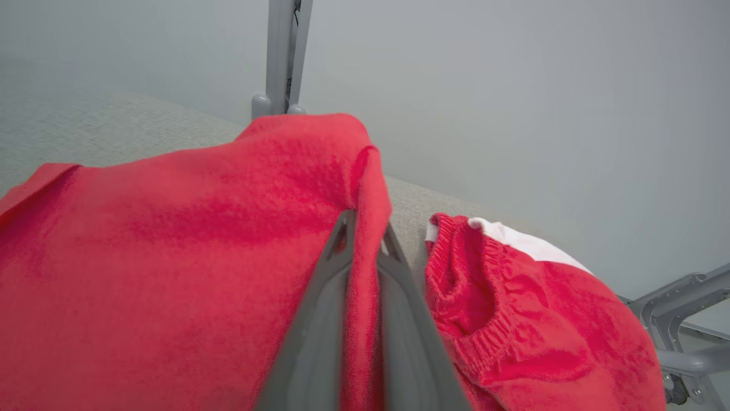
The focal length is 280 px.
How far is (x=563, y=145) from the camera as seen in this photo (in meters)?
0.52

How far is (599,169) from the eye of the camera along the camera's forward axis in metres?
0.54

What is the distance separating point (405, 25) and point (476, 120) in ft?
0.68

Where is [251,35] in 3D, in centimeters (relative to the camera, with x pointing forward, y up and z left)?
(47.4, 28.4, 19.2)

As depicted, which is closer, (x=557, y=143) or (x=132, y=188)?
(x=132, y=188)

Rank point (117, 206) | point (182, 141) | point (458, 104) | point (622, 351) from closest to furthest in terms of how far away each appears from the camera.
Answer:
point (117, 206) → point (622, 351) → point (182, 141) → point (458, 104)

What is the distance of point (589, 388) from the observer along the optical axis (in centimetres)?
15.3

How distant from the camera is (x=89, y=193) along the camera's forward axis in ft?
0.47

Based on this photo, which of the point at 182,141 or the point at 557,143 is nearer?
the point at 182,141

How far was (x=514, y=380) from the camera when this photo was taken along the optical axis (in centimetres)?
14.3

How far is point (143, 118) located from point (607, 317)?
0.42m

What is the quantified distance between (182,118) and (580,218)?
2.527 feet

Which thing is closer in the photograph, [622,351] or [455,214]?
[622,351]

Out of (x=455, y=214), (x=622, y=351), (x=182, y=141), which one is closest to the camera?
(x=622, y=351)

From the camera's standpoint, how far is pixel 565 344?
16.7 cm

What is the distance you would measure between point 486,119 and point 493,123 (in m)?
0.02

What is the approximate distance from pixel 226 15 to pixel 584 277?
1.962 feet

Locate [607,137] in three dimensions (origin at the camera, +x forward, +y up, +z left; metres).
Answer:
(0.495, 0.115, -0.444)

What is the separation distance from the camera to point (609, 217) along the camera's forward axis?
610 millimetres

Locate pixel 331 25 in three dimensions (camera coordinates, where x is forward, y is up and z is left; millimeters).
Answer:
(451, 286, 52)

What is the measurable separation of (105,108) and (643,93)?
2.377 feet

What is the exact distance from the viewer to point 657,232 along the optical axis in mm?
613

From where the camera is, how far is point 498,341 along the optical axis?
14.6 centimetres
